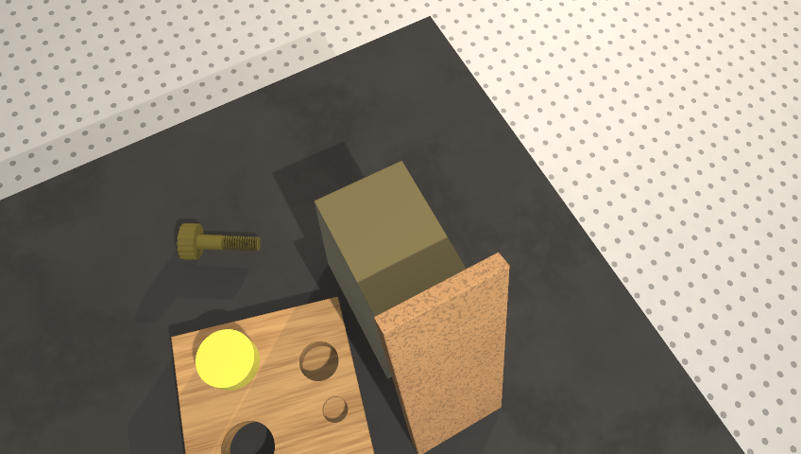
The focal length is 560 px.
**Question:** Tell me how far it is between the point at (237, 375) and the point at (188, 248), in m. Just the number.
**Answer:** 0.113

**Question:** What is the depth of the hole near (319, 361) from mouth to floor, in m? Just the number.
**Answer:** 0.022

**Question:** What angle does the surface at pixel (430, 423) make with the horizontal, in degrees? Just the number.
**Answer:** 69

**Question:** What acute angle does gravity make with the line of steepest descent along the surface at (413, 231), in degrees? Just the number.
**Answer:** 90

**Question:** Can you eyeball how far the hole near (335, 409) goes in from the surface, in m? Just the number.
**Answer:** 0.008

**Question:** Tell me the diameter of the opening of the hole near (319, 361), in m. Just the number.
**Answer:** 0.028

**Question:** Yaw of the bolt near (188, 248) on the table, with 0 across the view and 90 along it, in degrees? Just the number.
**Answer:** 1

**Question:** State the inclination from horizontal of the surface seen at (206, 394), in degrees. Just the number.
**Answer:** 0

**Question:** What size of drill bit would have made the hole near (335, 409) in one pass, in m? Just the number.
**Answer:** 0.018

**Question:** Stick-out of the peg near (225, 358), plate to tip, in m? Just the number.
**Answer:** 0.021

